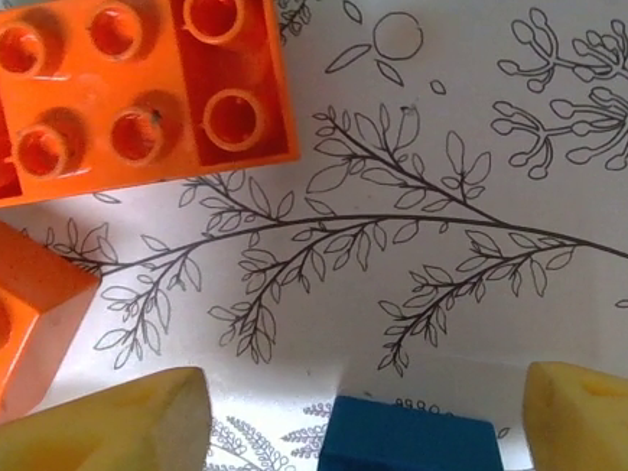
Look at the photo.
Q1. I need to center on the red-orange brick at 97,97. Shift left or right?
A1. Hmm, left.

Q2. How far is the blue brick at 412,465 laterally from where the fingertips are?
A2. 0.7 cm to the right, more or less.

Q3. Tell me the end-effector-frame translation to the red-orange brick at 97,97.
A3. It's 4.3 cm to the left, 4.5 cm up and 1.7 cm forward.

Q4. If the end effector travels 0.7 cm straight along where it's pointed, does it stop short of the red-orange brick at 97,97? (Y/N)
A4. Y.

